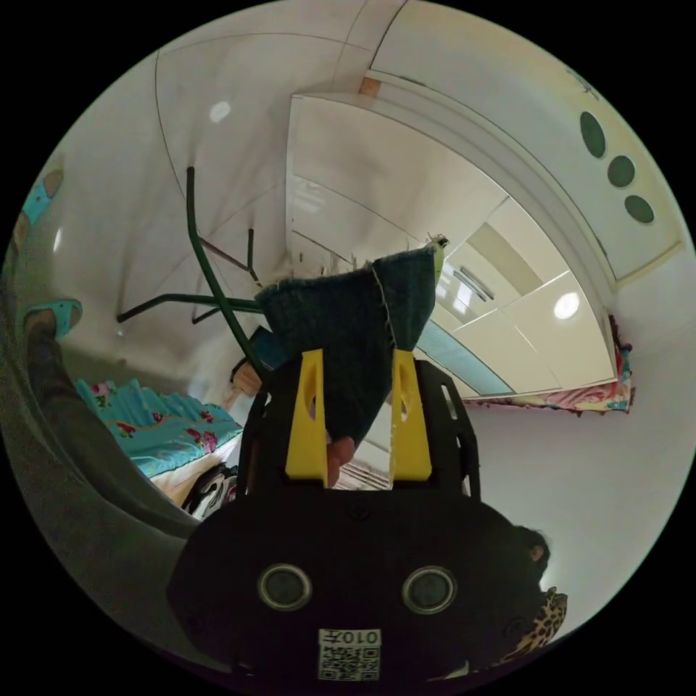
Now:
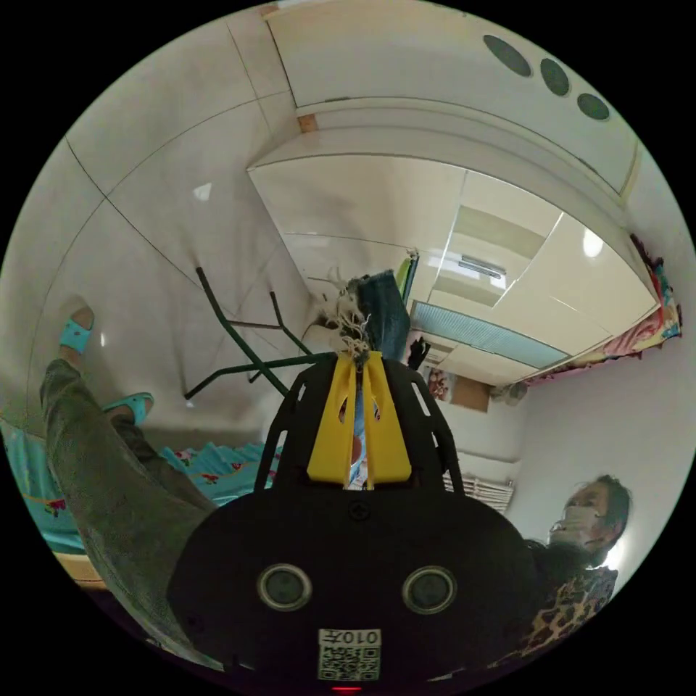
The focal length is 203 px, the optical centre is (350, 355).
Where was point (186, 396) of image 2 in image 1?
[119, 317]
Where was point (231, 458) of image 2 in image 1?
[154, 406]
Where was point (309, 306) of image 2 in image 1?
[280, 261]
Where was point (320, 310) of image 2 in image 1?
[289, 270]
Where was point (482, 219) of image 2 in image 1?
[497, 243]
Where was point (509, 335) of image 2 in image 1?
[466, 356]
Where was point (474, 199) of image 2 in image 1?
[500, 223]
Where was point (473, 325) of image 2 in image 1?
[436, 335]
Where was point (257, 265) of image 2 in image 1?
[250, 195]
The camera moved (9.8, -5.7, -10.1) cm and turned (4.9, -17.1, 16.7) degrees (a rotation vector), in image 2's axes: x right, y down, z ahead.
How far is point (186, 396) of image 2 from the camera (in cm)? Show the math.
Same point in image 1: (119, 317)
Lens distortion: too large to triangulate
Estimated depth ≈ 82.5 cm
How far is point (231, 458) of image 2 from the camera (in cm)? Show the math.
Same point in image 1: (154, 406)
Lens distortion: too large to triangulate
Estimated depth ≈ 89.8 cm
